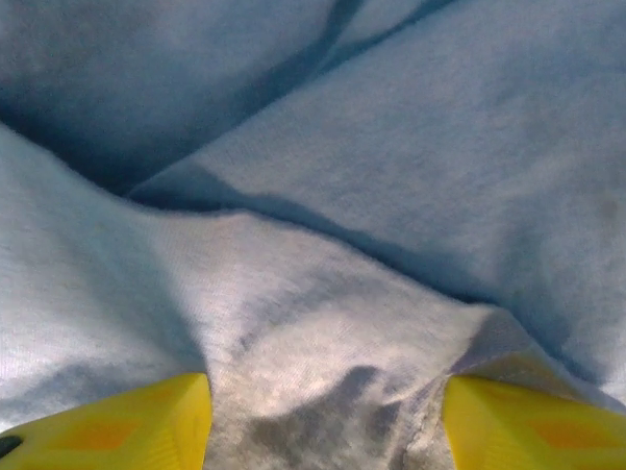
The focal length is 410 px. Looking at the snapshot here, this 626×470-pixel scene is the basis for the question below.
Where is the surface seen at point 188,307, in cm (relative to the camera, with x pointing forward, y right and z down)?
(8.4, -2.6, 1.5)

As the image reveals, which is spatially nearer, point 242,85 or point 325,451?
point 242,85

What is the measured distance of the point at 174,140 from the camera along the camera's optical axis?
0.08 m

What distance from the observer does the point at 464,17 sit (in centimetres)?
6.1

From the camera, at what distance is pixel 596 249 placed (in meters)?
0.07

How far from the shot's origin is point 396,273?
80mm

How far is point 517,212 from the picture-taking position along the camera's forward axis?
0.227 feet

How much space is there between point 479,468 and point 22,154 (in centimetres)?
10.4

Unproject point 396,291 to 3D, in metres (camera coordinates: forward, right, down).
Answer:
(0.079, 0.016, 0.011)

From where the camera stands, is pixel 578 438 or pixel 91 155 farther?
pixel 91 155

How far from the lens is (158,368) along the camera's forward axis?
0.294 feet

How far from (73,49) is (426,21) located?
0.06m

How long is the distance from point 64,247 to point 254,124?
4.7 cm

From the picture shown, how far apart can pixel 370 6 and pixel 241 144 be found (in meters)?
0.03

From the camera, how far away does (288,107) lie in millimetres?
70

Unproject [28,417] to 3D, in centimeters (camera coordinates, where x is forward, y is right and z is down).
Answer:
(9.2, -6.4, 4.1)

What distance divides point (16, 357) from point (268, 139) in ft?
0.24

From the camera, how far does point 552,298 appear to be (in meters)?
0.07

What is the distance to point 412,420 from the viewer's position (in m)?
0.09

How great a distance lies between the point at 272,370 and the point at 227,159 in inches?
1.78

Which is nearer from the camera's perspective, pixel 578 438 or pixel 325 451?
pixel 578 438
